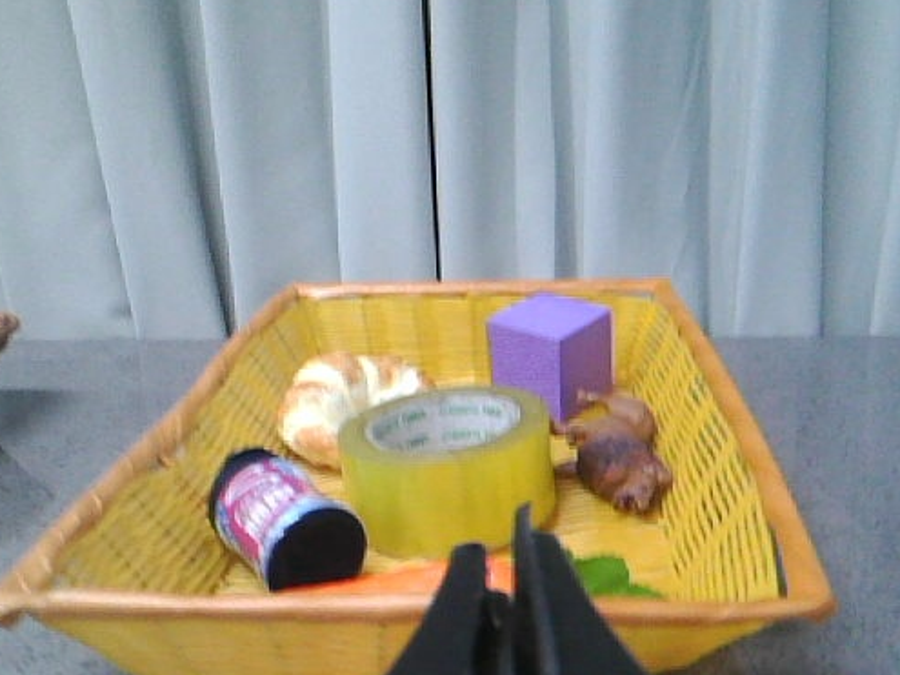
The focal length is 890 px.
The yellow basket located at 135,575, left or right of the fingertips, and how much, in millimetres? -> 151 mm to the left.
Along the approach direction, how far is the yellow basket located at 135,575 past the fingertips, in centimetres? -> Roughly 21.8 cm ahead of the tips.
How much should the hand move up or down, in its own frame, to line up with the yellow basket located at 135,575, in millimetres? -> Shift 142 mm down.
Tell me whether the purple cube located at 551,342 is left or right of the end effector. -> The purple cube located at 551,342? right.
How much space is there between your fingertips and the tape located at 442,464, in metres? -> roughly 0.299 m
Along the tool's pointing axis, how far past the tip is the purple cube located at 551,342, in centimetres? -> 42.0 cm from the fingertips.
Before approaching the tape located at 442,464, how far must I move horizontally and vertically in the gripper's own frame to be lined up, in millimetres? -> In the end effector's frame, pointing the fingers straight at the tape located at 442,464 calls for a shift of 27 mm to the left and 118 mm down.
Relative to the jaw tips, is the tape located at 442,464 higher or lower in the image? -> In the image, the tape located at 442,464 appears higher than the jaw tips.
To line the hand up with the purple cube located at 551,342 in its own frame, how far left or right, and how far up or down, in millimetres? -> Shift 31 mm to the right and 110 mm down.
